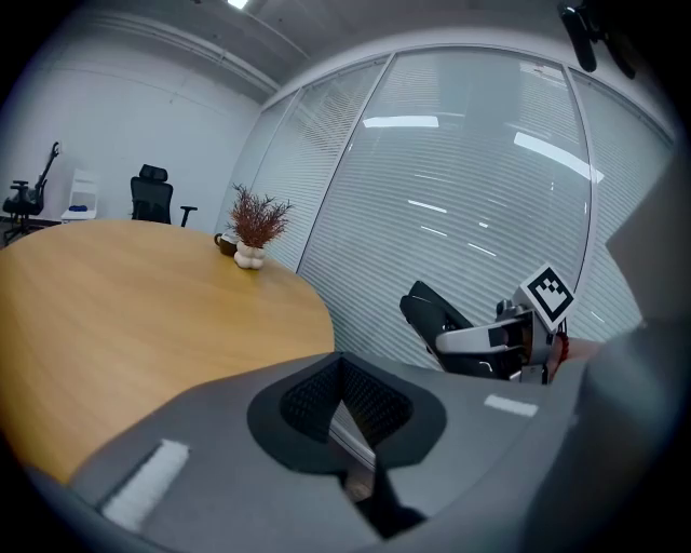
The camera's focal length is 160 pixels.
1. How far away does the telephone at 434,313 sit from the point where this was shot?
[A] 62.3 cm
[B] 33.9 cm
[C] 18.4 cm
C
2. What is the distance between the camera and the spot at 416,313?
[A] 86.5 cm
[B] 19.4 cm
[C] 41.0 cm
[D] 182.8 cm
B
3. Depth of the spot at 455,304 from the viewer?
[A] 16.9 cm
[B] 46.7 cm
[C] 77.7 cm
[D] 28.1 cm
B
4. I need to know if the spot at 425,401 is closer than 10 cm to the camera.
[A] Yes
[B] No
A
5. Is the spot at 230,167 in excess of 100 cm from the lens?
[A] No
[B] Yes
B
